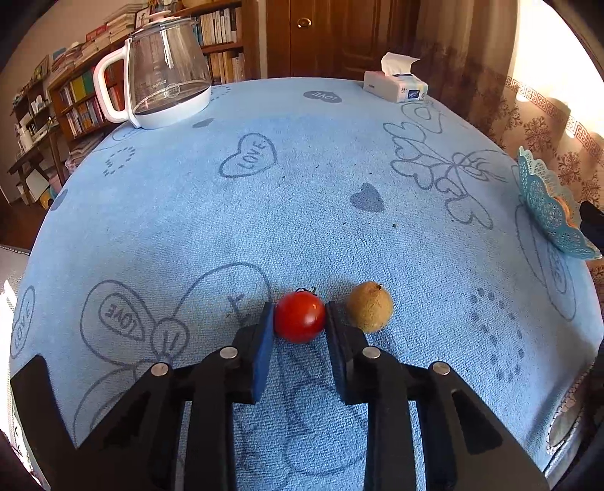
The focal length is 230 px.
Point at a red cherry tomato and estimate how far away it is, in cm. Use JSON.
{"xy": [301, 311], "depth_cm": 10.9}
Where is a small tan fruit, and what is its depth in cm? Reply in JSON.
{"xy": [370, 306], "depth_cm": 11.4}
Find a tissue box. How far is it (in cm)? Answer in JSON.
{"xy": [391, 87], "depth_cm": 35.0}
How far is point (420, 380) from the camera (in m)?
0.065
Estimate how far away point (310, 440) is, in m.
0.085
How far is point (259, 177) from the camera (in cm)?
20.2
